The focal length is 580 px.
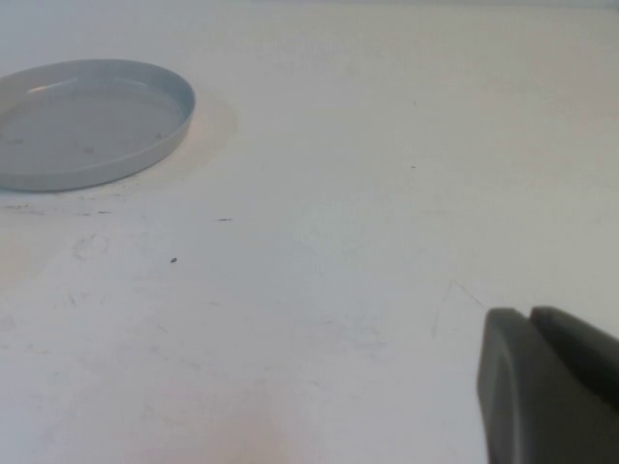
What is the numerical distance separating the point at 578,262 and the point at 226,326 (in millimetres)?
216

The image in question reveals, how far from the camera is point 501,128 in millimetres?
483

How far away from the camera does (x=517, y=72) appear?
57.0cm

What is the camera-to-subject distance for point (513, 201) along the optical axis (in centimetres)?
40.3

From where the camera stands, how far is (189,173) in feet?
1.361

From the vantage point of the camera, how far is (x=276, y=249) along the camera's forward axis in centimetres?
35.5

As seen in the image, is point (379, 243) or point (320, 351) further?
point (379, 243)

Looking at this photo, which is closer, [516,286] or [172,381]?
[172,381]

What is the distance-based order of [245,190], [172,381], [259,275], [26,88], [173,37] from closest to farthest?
[172,381]
[259,275]
[245,190]
[26,88]
[173,37]

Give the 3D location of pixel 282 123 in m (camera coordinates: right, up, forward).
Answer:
(-0.015, 0.094, 0.476)

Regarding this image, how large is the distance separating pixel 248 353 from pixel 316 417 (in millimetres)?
49

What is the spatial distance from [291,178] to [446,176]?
0.113 m

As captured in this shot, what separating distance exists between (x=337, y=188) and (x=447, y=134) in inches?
4.82

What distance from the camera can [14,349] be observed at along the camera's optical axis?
0.290m

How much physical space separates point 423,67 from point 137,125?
28.3 centimetres

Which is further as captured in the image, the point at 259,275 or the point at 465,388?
the point at 259,275

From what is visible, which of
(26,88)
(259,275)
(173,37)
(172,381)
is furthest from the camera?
(173,37)

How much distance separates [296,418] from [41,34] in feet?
1.649

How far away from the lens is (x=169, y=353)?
0.292 m

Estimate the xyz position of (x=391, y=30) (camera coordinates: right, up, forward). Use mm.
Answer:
(99, 230, 647)

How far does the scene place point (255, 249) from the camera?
1.162ft

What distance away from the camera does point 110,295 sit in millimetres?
321

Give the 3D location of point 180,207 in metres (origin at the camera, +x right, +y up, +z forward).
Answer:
(-0.080, 0.021, 0.383)
